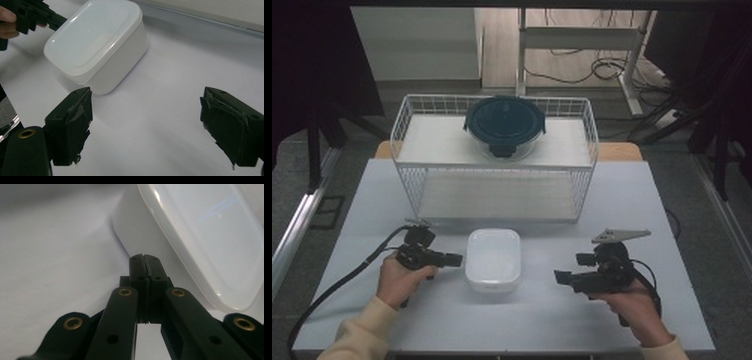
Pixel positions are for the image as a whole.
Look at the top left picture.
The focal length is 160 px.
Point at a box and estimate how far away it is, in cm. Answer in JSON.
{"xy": [95, 44], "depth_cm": 18.7}
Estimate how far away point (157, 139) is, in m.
0.178
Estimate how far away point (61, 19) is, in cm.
25.6
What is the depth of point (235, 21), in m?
0.199
